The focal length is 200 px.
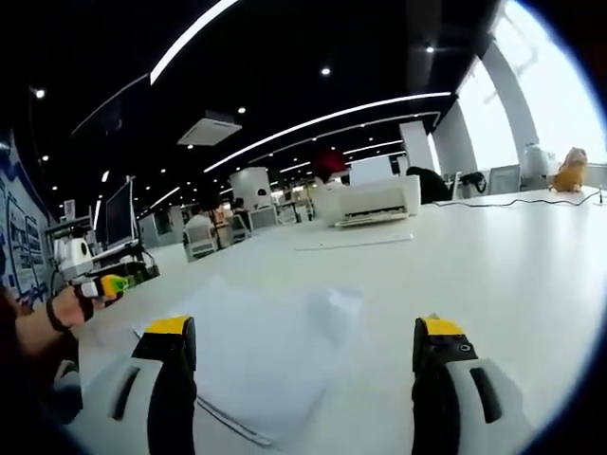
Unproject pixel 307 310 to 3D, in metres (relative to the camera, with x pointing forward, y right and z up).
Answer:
(0.226, 0.004, -0.096)

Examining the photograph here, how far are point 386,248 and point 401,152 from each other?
19.038 feet

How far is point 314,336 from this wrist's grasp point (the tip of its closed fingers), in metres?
0.066

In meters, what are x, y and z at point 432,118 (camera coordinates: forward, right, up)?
(4.119, 3.655, 3.197)

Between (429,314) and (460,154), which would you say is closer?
(429,314)

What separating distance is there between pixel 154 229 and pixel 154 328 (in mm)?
3937

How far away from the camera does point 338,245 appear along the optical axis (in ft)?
1.631

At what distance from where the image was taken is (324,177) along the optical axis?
9.593ft

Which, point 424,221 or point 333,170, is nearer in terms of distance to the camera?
point 424,221

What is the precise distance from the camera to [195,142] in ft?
10.091

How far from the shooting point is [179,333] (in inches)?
3.01

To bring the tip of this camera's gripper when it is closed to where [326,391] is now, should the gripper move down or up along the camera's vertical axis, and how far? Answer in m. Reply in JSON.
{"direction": "down", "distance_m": 0.056}

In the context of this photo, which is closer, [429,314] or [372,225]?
[429,314]

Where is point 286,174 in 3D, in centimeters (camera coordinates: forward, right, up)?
(553.5, -48.8, 158.9)

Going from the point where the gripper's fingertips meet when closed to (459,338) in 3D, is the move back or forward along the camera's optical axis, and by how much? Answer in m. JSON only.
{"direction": "back", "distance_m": 0.065}

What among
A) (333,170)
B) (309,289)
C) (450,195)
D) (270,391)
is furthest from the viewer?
(333,170)

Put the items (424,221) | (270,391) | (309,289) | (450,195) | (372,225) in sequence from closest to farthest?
(270,391) < (309,289) < (424,221) < (372,225) < (450,195)

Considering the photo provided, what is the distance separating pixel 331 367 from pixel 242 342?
10.0 cm

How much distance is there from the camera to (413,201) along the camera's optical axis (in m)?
0.635

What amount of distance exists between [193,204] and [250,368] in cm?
557.6

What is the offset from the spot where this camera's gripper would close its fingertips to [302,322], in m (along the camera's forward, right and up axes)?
(0.073, -0.013, -0.045)

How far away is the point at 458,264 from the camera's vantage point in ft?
0.727

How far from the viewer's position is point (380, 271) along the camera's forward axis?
287 millimetres

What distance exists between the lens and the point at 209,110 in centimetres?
251.1

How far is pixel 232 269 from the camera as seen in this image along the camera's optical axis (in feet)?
1.586

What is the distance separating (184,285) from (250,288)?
0.217 meters

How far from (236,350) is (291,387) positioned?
0.259ft
